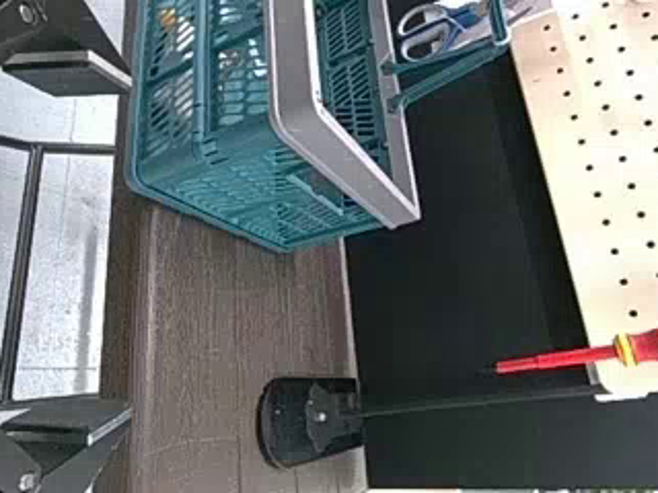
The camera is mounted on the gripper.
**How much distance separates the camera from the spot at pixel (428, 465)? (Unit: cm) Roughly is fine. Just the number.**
49

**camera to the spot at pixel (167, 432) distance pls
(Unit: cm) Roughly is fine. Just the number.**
32

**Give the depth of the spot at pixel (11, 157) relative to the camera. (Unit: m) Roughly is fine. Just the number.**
1.02

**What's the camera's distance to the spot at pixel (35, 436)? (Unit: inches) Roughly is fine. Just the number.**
5

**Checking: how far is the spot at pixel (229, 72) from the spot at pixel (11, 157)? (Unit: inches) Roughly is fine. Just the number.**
38

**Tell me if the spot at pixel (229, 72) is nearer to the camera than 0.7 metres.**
Yes.

